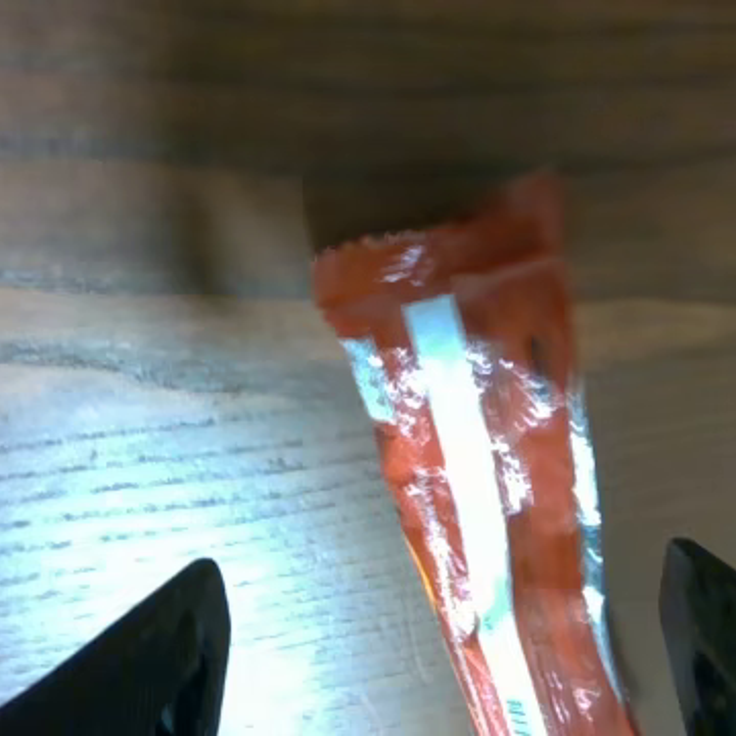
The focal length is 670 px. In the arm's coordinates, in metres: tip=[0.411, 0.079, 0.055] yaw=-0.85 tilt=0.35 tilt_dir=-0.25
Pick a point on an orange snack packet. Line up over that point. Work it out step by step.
Orange snack packet: at (444, 297)
Spot straight below the gripper: (349, 456)
Offset right in the picture ≈ 0.018 m
Offset up in the picture ≈ 0.039 m
Picture right, in the arm's axes = (cos(yaw), sin(yaw)) = (cos(-0.85), sin(-0.85)) = (0.660, -0.751)
Picture up, in the arm's axes = (-sin(yaw), cos(yaw)) = (0.751, 0.660)
Move = offset right · picture right + offset up · picture up = 0.018 · (0.660, -0.751) + 0.039 · (0.751, 0.660) = (0.041, 0.012) m
Target = tip + move = (0.411, 0.079) + (0.041, 0.012) = (0.452, 0.091) m
Length of the move = √(0.041² + 0.012²) = 0.043 m
Lined up before moving (within 0.02 m)? 0.043 ≥ 0.02, so no
